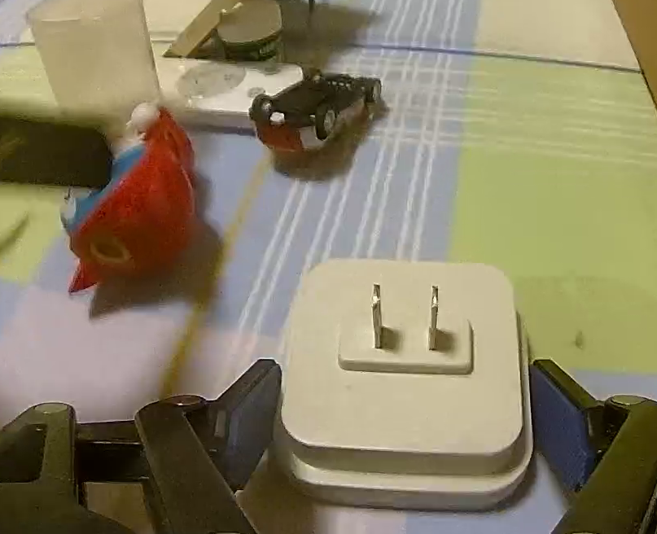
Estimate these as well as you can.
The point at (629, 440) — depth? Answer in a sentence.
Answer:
I'd say 7.8 cm.
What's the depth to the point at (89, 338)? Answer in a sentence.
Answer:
I'd estimate 18.9 cm.
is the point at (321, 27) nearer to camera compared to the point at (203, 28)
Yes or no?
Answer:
no
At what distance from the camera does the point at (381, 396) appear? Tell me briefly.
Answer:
Roughly 12.1 cm from the viewpoint.
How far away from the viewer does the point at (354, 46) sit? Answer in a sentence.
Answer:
Its depth is about 28.8 cm.
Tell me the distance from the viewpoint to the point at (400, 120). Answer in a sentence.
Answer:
The point at (400, 120) sits about 24.7 cm away.
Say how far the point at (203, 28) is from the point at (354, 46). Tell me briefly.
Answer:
7.6 cm or so.
